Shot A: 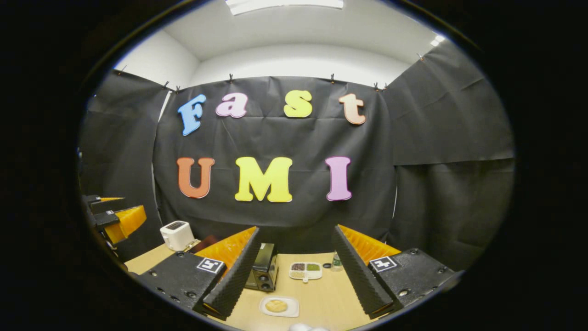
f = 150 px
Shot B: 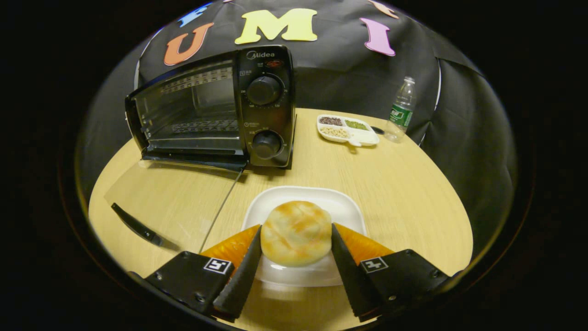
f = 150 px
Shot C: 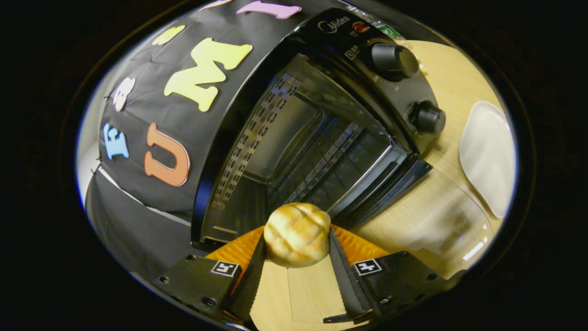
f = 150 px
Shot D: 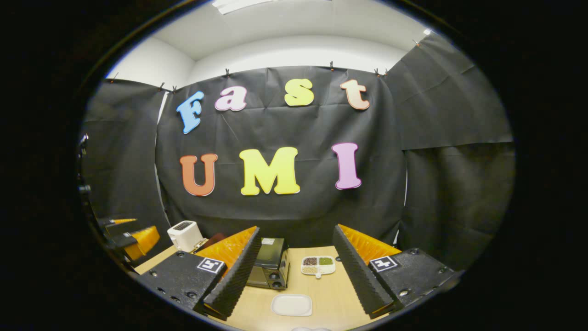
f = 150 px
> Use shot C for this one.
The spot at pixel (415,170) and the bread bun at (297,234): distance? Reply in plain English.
It's about 0.155 metres.
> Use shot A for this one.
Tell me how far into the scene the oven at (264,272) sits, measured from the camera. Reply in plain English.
Roughly 0.365 metres.
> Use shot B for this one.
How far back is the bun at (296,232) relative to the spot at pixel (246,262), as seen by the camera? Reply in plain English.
About 0.035 metres further away.
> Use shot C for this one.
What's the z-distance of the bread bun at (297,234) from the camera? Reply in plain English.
The depth is 0.110 metres.
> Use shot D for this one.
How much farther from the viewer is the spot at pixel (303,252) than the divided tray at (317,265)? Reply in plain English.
I'd say 0.145 metres.
